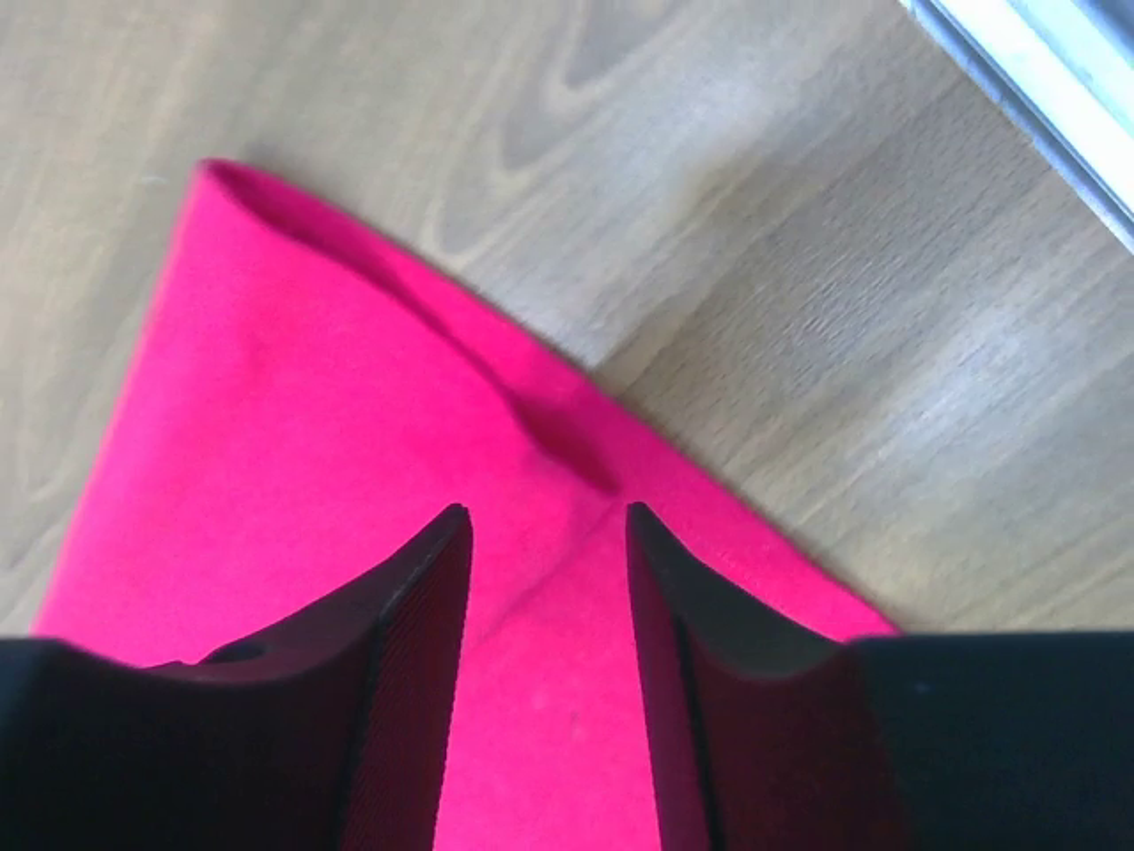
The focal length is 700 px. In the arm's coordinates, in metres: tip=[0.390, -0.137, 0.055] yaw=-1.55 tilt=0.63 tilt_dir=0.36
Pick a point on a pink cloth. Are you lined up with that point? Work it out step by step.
Pink cloth: pixel (325, 394)
Spot straight below the gripper: (585, 463)
Error right in the picture ≈ -0.074 m
Error up in the picture ≈ 0.017 m
Picture right, in the arm's axes = (cos(yaw), sin(yaw)) = (cos(-1.55), sin(-1.55)) = (0.021, -1.000)
Picture up, in the arm's axes = (-sin(yaw), cos(yaw)) = (1.000, 0.021)
Move = error right × picture right + error up × picture up = -0.074 × (0.021, -1.000) + 0.017 × (1.000, 0.021) = (0.015, 0.074) m
Goal = tip + move = (0.390, -0.137) + (0.015, 0.074) = (0.405, -0.063) m
Distance to move = √(0.015² + 0.074²) = 0.076 m
Lined up (within 0.02 m)? 0.076 ≥ 0.02, so no
